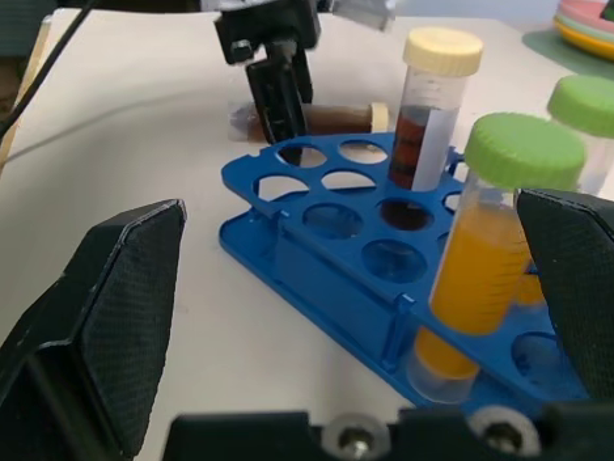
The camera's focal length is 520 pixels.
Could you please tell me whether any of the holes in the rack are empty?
Yes, several of the holes in the rack are empty.
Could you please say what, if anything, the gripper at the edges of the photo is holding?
Nothing that can be seen clearly.
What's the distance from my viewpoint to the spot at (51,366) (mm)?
Around 61 mm
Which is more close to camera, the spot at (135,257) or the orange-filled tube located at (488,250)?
The spot at (135,257)
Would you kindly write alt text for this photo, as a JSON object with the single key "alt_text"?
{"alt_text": "A wrist-camera view of a blue rack on a pale table, holding capped tubes, with another robot gripper in the background."}
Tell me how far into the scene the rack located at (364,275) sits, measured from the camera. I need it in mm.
Around 203 mm
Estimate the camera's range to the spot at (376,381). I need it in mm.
Around 213 mm
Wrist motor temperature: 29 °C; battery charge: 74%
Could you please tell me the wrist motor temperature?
The wrist motor temperature is 29 °C.
